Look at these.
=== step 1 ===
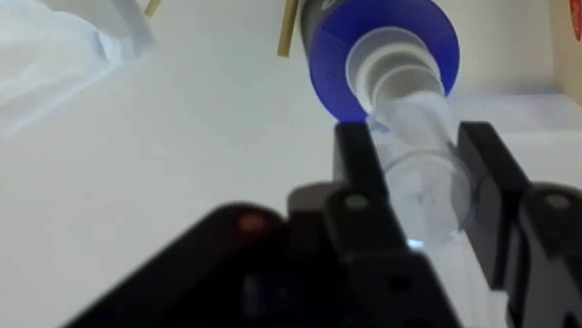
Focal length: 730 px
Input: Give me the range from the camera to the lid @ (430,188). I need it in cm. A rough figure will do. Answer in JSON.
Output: {"value_cm": 16}
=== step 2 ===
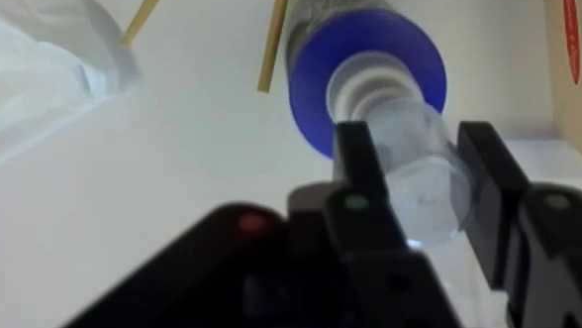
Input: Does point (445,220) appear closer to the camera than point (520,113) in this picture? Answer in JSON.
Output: {"value": true}
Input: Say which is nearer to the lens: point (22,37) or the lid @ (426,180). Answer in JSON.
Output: {"value": "lid @ (426,180)"}
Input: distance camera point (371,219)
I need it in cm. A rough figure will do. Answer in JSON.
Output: {"value_cm": 12}
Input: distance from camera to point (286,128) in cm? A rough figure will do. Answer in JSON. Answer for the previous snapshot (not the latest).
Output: {"value_cm": 40}
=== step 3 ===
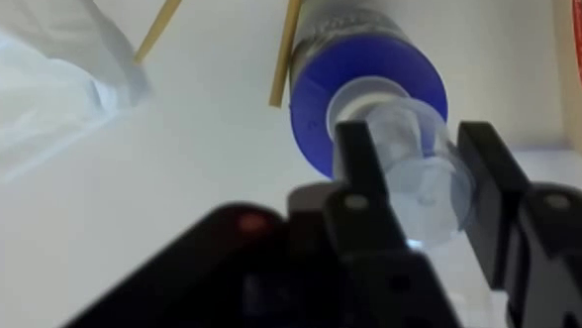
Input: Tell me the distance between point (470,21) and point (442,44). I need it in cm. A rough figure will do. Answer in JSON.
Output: {"value_cm": 2}
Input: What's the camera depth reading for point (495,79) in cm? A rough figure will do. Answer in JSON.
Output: {"value_cm": 37}
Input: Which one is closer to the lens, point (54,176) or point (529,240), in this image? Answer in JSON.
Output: {"value": "point (529,240)"}
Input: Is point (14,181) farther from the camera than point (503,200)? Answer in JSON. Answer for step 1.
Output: {"value": true}
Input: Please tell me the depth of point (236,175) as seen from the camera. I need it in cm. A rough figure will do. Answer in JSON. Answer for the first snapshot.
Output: {"value_cm": 41}
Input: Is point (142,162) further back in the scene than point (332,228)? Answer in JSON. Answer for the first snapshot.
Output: {"value": true}
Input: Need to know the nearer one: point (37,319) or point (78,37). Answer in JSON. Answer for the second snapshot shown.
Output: {"value": "point (78,37)"}
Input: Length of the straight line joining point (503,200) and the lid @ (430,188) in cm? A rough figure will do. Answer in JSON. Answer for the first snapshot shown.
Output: {"value_cm": 2}
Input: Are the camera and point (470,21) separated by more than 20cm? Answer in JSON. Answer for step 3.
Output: {"value": true}
